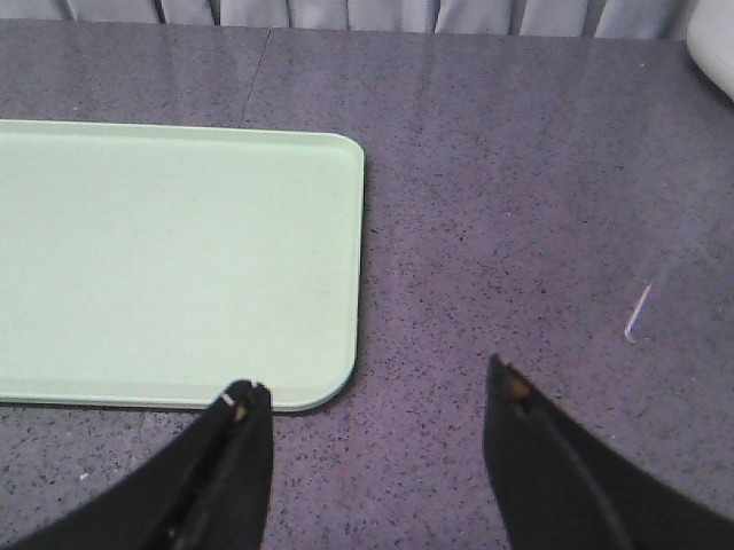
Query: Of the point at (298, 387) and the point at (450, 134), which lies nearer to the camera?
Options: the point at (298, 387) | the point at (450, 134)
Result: the point at (298, 387)
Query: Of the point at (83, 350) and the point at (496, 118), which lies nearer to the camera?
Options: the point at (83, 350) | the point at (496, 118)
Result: the point at (83, 350)
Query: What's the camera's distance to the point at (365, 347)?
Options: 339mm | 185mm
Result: 339mm
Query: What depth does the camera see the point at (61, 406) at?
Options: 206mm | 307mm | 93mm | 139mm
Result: 307mm
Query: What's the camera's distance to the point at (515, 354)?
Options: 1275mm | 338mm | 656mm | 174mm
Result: 338mm
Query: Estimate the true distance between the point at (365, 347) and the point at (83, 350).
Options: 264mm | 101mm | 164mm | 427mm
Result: 164mm
